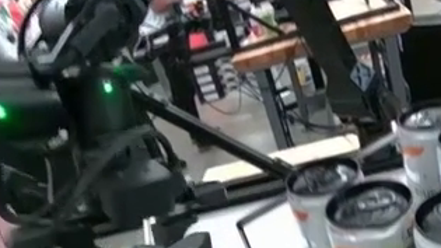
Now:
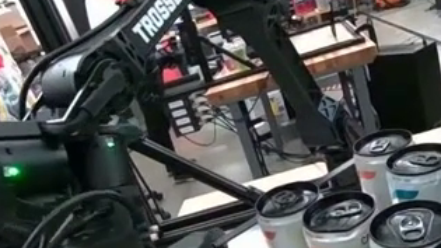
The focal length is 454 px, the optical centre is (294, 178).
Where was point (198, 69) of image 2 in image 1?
[224, 35]
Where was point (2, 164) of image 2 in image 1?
moved
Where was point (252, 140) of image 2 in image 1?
[278, 110]
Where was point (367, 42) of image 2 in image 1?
[402, 10]
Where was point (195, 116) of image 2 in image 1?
[220, 84]
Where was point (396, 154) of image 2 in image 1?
out of view
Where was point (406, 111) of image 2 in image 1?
[440, 84]
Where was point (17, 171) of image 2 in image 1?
moved
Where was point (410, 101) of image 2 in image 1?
out of view
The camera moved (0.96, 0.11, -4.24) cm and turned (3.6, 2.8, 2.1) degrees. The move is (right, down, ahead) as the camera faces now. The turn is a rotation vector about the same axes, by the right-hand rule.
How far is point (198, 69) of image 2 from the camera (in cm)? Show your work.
Match in image 1: (224, 35)
Lens distortion: small
Corrected for the turn = (224, 35) rotated by (-3.6, -2.8, -2.1) degrees = (198, 68)
Disparity in y = 68 − 69 = -1 px, too small to triangulate
Depth by eye ≈ 213.7 cm
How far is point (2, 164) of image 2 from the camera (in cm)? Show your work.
Match in image 1: it moved, so can't triangulate
Depth by eye ≈ 31.0 cm
